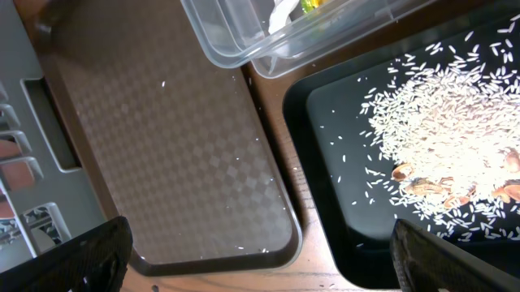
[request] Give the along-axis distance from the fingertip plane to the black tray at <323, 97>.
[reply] ~15.9 cm
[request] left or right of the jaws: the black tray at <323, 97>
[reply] Right
